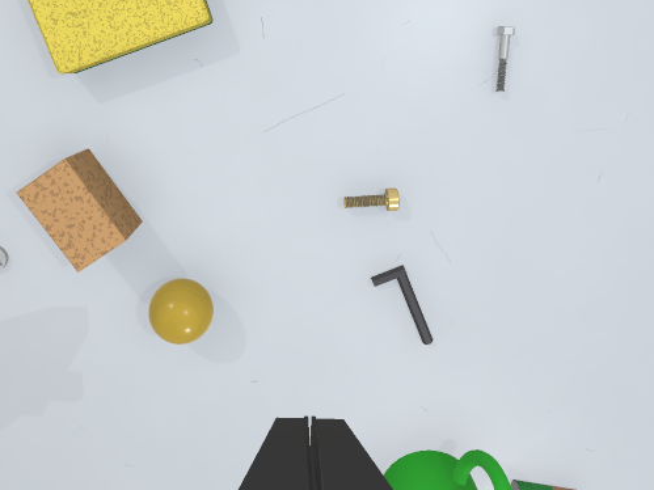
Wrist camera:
From where the fingers are now, what move reaches the bolt seen at (503, 54)? Give all three directions. Use a full sentence. Seen from the gripper's frame, the fingertips reach the bolt seen at (503, 54) by moving 13.3cm to the right, 8.2cm up and 25.1cm forward.
Along the gripper's pointing direction, would the hex key seen at (409, 299) lie beyond a 9.9cm advance? Yes or no? Yes.
Hey, is the box seen at (80, 208) within 10cm of your fingertips right now? Yes or no? No.
How far the fingers are from the ball seen at (181, 311)? Use a full sentence. Measured from the fingertips, the ball seen at (181, 311) is 23.2cm away.
Estimate the left/right move needed to align the gripper with the hex key seen at (409, 299). Use a full sentence. Relative to the jaws, the side-to-side position of the hex key seen at (409, 299) is 8.2cm to the right.
how much further does the gripper need to advance to be level with the bolt seen at (376, 201)
Use a full sentence. The approach depth from the fingertips to the bolt seen at (376, 201) is about 24.3cm.
Which is closer to the gripper's fingertips, the surface at (380, 277) or the surface at (486, 401)? Use a full sentence. Between the surface at (486, 401) and the surface at (380, 277), the end-of-arm tool is nearest to the surface at (380, 277).
